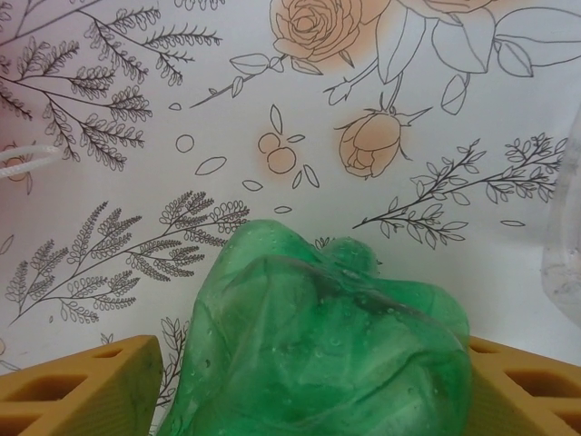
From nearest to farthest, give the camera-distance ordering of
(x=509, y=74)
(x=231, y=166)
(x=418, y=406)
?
(x=418, y=406) → (x=509, y=74) → (x=231, y=166)

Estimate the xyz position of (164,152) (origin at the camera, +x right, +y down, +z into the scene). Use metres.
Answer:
(-0.040, -0.021, 0.116)

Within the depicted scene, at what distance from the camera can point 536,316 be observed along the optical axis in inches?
3.81

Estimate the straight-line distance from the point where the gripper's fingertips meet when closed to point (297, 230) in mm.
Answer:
35

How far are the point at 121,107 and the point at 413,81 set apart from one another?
91mm

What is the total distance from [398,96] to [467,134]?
0.069 ft

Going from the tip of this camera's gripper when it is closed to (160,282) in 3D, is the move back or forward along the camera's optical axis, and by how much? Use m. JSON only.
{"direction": "forward", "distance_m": 0.029}

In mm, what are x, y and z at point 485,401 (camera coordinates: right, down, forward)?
(38, 35, 67)

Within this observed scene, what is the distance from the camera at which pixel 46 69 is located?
0.400ft

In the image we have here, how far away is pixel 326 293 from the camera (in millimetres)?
70

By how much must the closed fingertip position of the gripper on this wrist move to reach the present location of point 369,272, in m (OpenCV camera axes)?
(0.021, -0.020, 0.005)

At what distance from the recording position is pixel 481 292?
9.9cm

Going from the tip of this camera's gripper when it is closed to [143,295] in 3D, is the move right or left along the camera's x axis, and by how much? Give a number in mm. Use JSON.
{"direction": "left", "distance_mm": 52}

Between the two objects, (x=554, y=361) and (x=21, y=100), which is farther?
(x=21, y=100)

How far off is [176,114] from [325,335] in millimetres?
84

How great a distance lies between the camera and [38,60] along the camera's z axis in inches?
4.80

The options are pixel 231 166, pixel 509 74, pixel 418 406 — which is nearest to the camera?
pixel 418 406

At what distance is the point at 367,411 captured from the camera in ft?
0.198

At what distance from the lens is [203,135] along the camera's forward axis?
0.112 metres

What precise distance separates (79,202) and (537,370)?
0.140m

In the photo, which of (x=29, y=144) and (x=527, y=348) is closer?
(x=527, y=348)

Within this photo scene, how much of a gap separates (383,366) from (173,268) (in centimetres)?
8.1

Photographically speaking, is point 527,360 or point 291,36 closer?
point 527,360

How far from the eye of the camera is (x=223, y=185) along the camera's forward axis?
0.113m

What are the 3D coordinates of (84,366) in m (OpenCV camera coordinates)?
(-0.042, 0.031, 0.073)

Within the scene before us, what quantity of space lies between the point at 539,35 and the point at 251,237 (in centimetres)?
8.8

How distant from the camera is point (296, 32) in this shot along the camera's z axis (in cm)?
10.2
